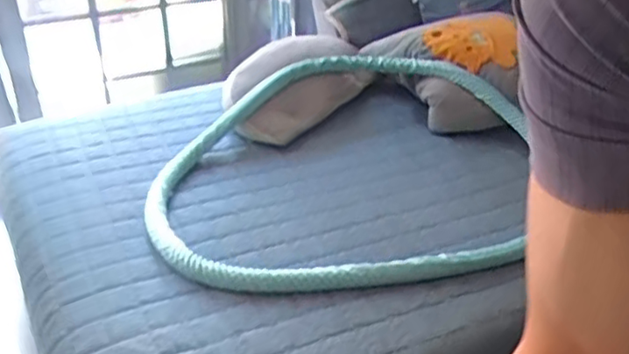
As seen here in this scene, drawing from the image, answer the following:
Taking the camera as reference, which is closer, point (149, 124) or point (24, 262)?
point (24, 262)

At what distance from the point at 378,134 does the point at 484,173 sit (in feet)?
0.720

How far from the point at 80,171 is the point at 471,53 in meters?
0.753

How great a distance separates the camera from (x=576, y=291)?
31.2 centimetres

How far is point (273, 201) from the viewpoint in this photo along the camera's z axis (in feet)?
3.409

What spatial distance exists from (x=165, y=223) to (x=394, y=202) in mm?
365

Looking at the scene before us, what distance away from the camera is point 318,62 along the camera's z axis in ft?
4.082

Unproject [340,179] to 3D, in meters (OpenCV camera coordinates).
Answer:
(0.044, 0.004, 1.087)

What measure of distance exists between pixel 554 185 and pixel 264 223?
2.335ft

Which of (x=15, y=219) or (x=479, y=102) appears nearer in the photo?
(x=15, y=219)

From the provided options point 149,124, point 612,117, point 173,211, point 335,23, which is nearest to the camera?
point 612,117

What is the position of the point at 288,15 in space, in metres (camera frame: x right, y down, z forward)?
(-0.088, -0.549, 2.161)

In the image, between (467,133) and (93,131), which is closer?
(93,131)

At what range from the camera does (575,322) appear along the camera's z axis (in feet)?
1.049

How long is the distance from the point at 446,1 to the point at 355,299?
85.5 cm

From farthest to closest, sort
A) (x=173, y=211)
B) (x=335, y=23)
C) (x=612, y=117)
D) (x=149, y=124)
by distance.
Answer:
(x=335, y=23) > (x=149, y=124) > (x=173, y=211) > (x=612, y=117)

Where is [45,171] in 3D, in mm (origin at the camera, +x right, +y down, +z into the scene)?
(-431, -9, 1021)

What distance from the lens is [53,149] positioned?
40.71 inches

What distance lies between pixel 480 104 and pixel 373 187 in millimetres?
307

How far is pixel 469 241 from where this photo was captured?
963mm

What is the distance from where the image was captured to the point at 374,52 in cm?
130.2

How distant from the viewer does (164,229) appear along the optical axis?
0.950m

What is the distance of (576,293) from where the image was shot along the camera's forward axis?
0.312m
